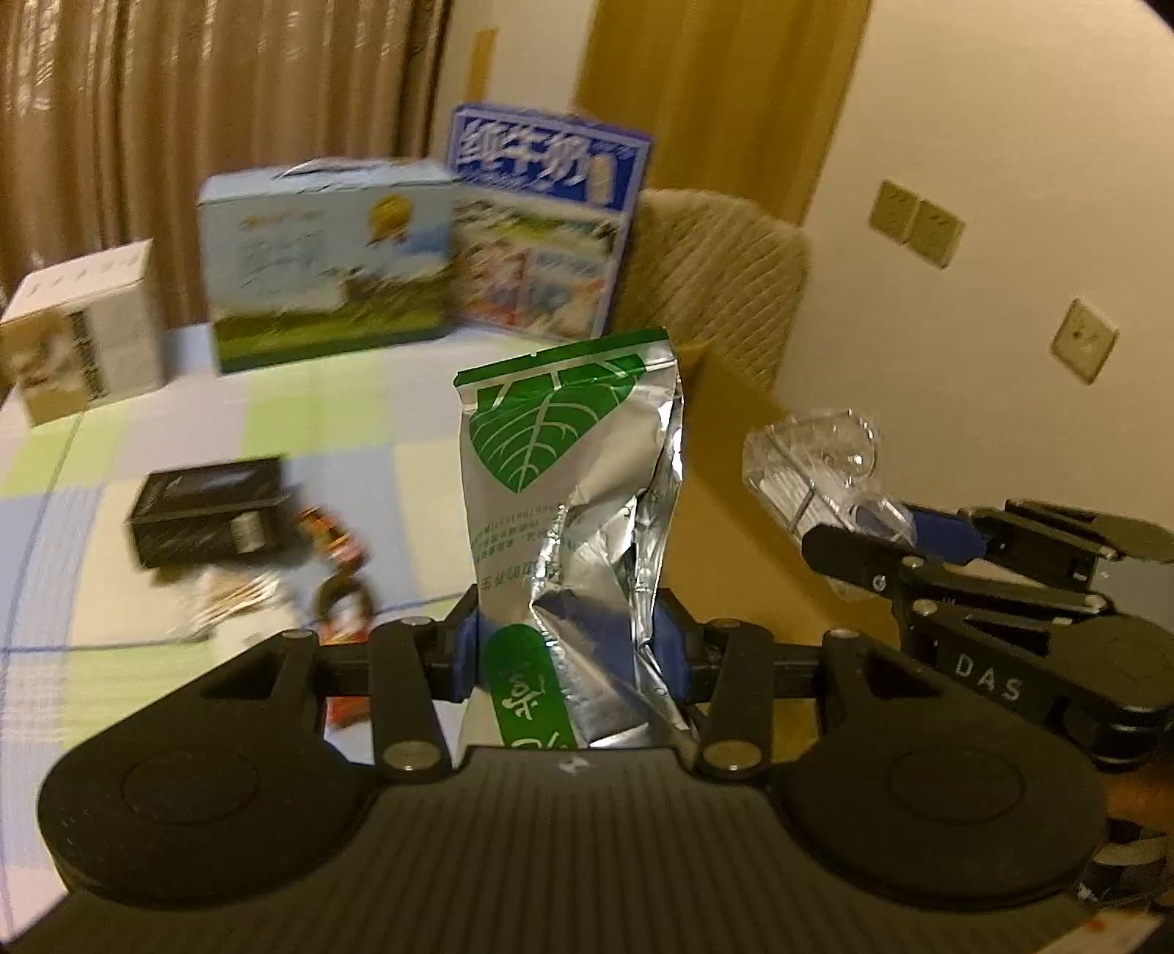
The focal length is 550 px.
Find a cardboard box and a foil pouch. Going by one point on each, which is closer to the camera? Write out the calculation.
Cardboard box: at (323, 256), depth ~ 49.4 cm
Foil pouch: at (572, 432), depth ~ 13.4 cm
Depths: 13.4 < 49.4
Closer to the camera: foil pouch
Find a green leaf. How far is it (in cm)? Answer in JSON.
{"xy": [536, 422], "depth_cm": 13.8}
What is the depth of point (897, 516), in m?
0.200
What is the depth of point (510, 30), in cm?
70.8
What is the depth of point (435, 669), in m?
0.090
